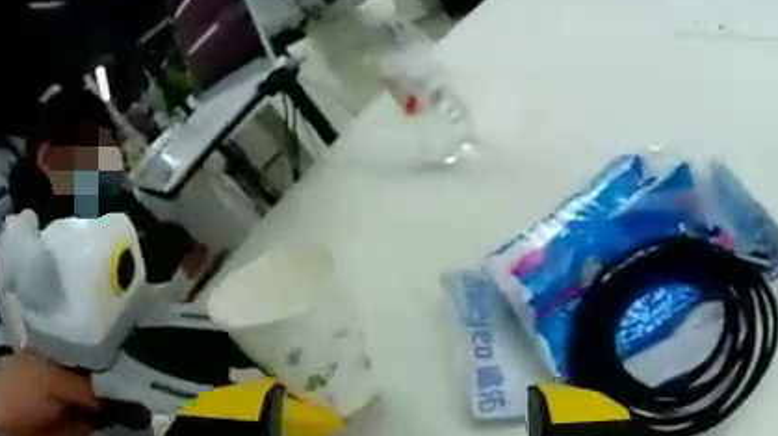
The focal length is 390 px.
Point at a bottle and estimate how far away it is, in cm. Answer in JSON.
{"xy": [400, 49], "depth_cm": 32.7}
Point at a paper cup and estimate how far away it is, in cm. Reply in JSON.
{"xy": [316, 333], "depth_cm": 16.5}
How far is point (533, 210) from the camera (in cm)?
29.2
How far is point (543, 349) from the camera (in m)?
0.190
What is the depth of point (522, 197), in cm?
30.9
